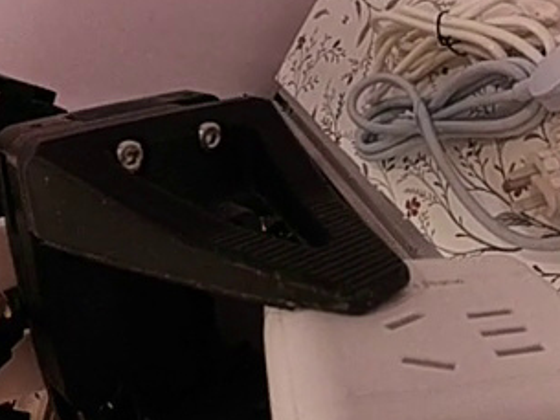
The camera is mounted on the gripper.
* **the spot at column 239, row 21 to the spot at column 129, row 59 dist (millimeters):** 131
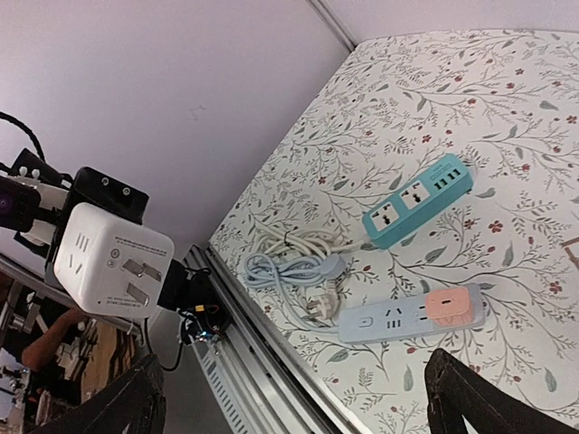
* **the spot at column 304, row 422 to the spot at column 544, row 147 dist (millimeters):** 477
